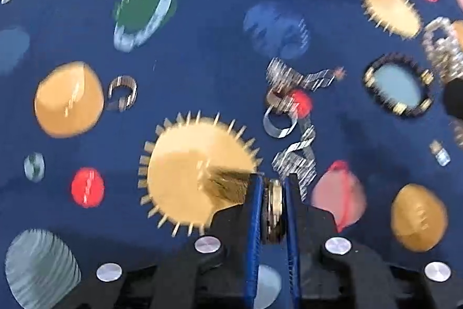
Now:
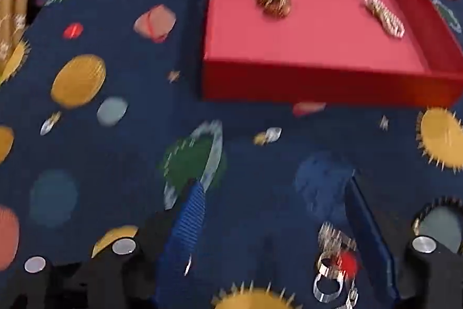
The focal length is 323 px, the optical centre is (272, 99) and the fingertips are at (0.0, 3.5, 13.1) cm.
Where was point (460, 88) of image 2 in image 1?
out of view
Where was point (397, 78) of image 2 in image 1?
out of view
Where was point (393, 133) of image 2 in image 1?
out of view
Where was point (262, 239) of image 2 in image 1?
[209, 74]
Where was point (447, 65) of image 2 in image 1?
out of view
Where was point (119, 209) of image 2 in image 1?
[67, 50]
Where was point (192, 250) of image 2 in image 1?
[137, 82]
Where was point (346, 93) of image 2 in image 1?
out of view
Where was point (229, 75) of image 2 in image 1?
out of view
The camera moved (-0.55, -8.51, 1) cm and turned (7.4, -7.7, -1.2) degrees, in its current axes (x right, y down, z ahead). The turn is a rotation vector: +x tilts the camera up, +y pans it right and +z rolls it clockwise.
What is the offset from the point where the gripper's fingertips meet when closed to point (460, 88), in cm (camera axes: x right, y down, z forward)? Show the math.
Match in image 1: out of view, so can't triangulate
Depth by eye ~ 26.6 cm
Right of the camera ~ 17.6 cm
Down from the camera ~ -1.0 cm
Offset = (right, down, depth) - fingertips = (17.6, -1.0, 26.6) - (0.0, 3.5, 13.1) = (17.6, -4.5, 13.5) cm
If I closed now, would that point be between the fingertips? no
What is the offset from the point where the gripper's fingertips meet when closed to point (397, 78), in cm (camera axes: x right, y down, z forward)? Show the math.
Match in image 1: out of view, so can't triangulate
Depth by eye ~ 24.7 cm
Right of the camera ~ 10.1 cm
Down from the camera ~ -1.6 cm
Offset = (right, down, depth) - fingertips = (10.1, -1.6, 24.7) - (0.0, 3.5, 13.1) = (10.1, -5.1, 11.6) cm
If I closed now, would that point be between the fingertips? no
